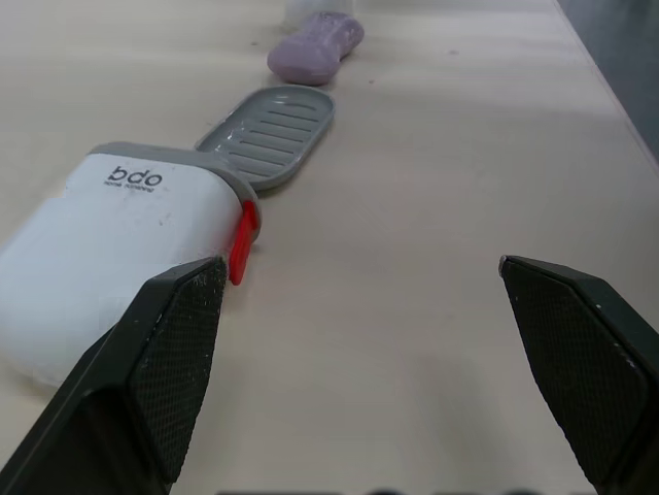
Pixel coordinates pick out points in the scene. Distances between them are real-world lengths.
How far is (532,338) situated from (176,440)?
0.247 ft

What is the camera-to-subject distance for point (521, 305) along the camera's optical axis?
0.095 metres

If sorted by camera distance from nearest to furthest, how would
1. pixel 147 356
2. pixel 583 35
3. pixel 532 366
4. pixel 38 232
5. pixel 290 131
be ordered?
pixel 147 356
pixel 532 366
pixel 38 232
pixel 290 131
pixel 583 35

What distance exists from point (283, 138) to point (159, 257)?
12.3cm

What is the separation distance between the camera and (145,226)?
13.0 centimetres

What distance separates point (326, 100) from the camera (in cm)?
24.6

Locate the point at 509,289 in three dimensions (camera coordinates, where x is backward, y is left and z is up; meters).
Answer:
(-0.102, -0.045, -0.011)

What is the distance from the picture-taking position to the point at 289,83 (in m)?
0.273

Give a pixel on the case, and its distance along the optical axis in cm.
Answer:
(114, 258), 12.2 cm

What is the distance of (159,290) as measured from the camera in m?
0.074

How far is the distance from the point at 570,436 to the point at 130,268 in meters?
0.118

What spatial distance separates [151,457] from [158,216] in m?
0.087

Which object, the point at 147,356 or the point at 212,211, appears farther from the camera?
the point at 212,211

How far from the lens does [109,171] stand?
0.495 ft

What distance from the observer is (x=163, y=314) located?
0.224ft

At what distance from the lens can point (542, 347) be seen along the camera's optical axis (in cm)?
8.4

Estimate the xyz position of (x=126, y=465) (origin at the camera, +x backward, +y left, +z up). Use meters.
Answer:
(-0.060, 0.031, -0.033)

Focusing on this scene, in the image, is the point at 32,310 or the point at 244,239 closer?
the point at 32,310
